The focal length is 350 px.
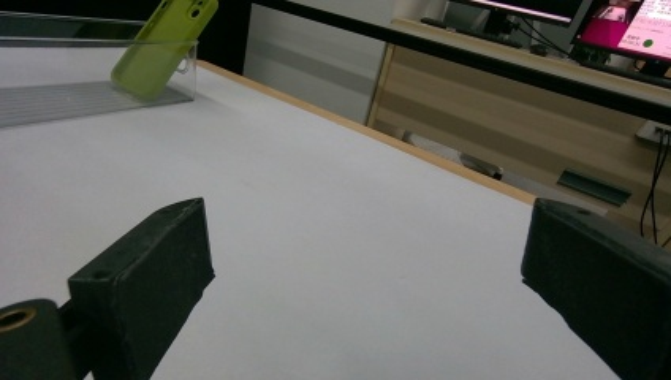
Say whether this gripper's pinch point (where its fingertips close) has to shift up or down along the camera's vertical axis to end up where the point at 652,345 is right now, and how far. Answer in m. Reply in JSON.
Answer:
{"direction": "down", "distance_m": 0.022}

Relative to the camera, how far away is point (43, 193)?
0.768 ft

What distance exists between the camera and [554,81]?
36.43 inches

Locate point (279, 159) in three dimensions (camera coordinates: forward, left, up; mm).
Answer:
(351, 57, 31)

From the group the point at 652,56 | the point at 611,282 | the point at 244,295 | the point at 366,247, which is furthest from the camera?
the point at 652,56

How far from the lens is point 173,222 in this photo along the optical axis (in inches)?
3.10

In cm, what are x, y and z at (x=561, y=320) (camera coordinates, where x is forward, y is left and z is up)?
(22.9, -15.2, -8.8)

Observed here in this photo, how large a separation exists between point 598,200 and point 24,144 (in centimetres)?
154.1

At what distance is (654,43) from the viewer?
1.268m

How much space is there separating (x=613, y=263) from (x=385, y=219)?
0.226 metres

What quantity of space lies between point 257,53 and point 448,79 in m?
0.974

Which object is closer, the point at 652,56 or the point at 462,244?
the point at 462,244

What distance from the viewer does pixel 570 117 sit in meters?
1.189

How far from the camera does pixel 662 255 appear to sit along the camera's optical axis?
0.216 ft

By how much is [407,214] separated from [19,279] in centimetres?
26.4

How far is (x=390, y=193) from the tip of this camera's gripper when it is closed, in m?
0.227

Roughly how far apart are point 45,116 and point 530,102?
1.368 metres

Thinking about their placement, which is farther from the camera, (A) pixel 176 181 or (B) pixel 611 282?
(A) pixel 176 181

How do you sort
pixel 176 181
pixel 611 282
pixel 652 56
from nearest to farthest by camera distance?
pixel 611 282, pixel 176 181, pixel 652 56

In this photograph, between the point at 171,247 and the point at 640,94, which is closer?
the point at 171,247

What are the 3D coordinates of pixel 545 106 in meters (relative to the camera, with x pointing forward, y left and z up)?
(1.220, -0.751, 0.296)

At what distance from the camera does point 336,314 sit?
0.197 meters

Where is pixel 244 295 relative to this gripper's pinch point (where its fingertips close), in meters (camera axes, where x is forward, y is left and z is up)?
(0.084, 0.060, -0.054)

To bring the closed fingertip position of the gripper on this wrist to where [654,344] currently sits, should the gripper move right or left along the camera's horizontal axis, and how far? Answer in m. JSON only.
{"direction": "right", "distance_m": 0.049}

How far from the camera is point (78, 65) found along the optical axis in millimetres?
317

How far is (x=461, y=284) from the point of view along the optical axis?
0.242 m

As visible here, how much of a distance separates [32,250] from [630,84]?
1.432 m
